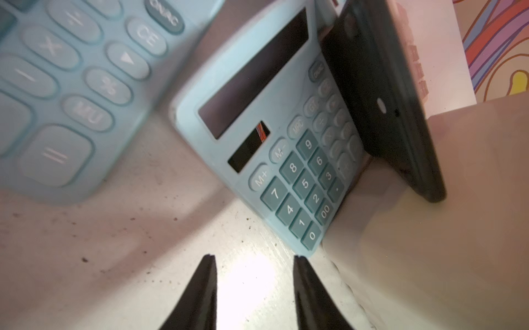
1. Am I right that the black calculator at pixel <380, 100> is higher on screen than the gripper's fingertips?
yes
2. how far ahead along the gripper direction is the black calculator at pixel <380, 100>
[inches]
1.9 inches
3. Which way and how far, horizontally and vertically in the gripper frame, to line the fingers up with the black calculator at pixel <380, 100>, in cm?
right: 6.6 centimeters, up: 7.0 centimeters
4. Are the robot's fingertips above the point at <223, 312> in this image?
yes
